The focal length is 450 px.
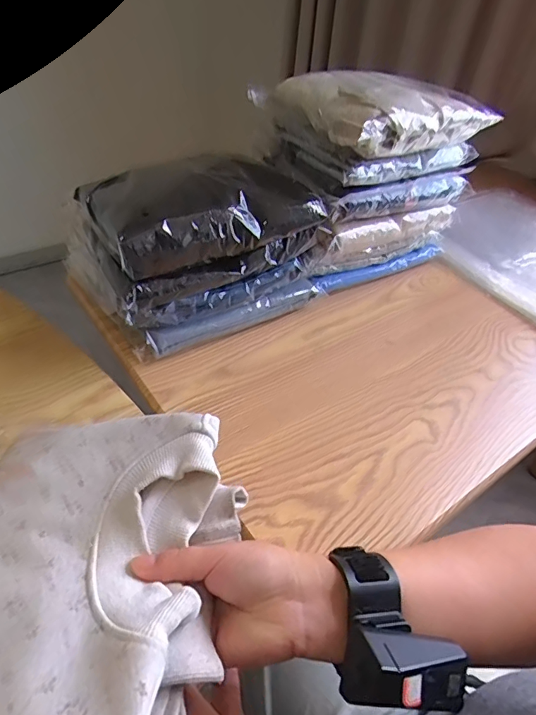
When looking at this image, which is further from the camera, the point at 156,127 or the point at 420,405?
the point at 156,127

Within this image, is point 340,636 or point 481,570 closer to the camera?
point 340,636

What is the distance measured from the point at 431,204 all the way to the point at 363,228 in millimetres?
140

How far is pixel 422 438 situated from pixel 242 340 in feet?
0.847

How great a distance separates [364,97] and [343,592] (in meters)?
0.532

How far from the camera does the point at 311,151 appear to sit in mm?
594

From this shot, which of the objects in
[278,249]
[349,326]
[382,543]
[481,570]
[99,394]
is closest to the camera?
[481,570]

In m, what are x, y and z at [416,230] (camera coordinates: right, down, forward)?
(0.230, -0.196, 0.701)

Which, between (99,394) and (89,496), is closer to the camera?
(89,496)

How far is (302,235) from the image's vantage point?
0.577 metres

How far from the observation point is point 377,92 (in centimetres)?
56.2

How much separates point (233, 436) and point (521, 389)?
1.216 ft

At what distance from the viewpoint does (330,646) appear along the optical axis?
0.261 m

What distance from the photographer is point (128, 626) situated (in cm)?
24.1

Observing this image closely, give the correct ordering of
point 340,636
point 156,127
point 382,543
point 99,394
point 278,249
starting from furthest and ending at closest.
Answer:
point 156,127 → point 278,249 → point 99,394 → point 382,543 → point 340,636

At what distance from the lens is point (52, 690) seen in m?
0.223

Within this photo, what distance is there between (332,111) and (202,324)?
29.8cm

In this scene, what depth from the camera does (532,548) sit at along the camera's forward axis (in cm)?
31.5

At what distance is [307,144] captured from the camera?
0.590 m

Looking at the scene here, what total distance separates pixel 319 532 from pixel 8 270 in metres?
2.399

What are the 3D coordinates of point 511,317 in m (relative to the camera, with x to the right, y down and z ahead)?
(0.370, -0.061, 0.687)

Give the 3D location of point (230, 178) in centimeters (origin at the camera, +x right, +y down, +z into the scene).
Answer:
(-4.5, -21.6, 54.3)

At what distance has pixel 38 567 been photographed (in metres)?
0.287
